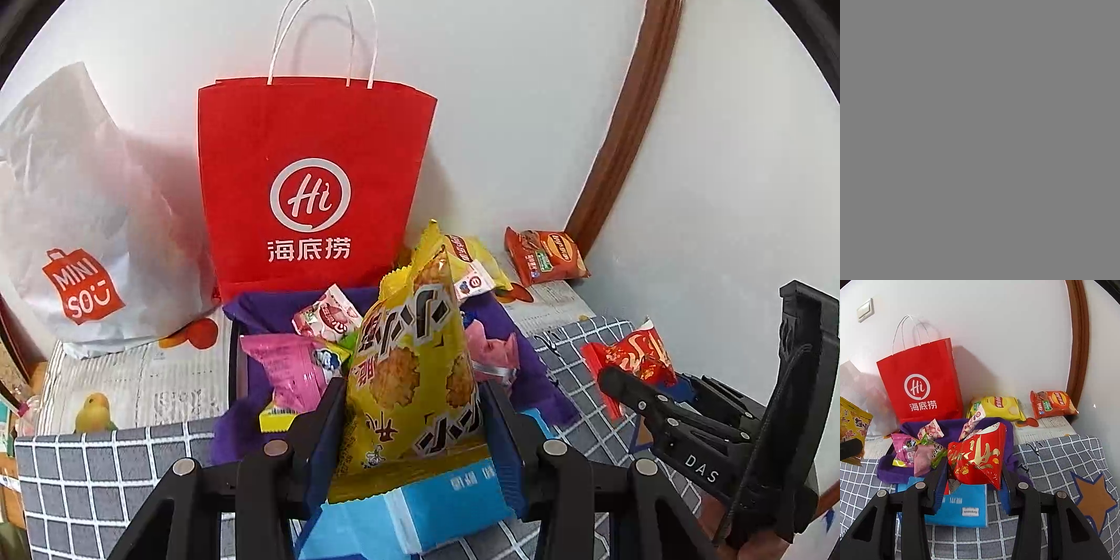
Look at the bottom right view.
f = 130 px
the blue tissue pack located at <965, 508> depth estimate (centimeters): 17.2
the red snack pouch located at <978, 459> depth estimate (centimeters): 9.2
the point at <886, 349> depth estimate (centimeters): 35.2
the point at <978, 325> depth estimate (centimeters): 35.2
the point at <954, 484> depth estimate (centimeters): 10.4
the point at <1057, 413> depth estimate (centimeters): 43.5
